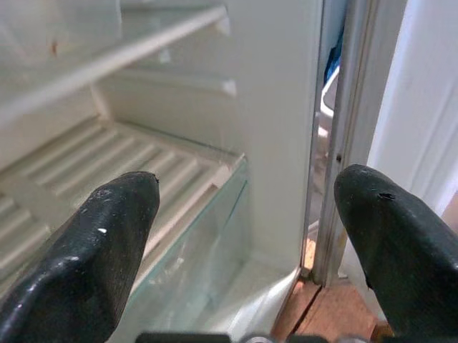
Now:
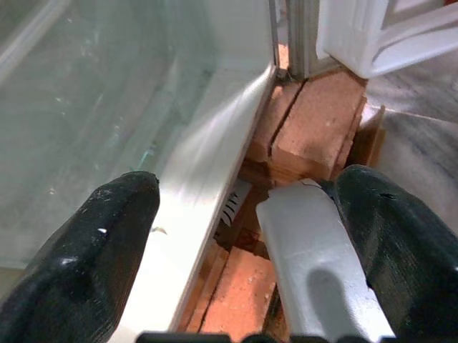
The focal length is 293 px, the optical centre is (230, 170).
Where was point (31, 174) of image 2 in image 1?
out of view
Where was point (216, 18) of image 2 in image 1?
[259, 228]
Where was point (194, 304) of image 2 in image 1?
out of view
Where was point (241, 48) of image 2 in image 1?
[275, 251]
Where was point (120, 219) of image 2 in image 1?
on the gripper
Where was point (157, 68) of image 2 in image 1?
[203, 273]
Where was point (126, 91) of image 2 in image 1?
[174, 300]
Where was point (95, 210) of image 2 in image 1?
on the gripper
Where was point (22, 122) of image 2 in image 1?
out of view
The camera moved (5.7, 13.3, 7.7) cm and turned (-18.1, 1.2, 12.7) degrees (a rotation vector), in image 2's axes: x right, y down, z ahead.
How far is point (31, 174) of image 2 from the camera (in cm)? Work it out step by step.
Same point in image 1: out of view, so can't triangulate
Depth by eye ≈ 23.5 cm
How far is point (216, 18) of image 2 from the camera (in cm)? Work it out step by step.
Same point in image 1: (259, 228)
Lens distortion: small
With the camera's turn undone = (259, 228) rotated by (18.1, -1.2, -12.7) degrees = (254, 128)
Disparity in y = 128 - 18 = 110 px
Pixels from centre = 128 - 170 = -42 px
Depth = (focal length · move down - pixels from centre · move ahead) / disparity = (293 · 13.3 - (-42) · 7.7) / 110 = (3896.9 - (-323.4)) / 110 = 4220.3 / 110 = 38.4 cm
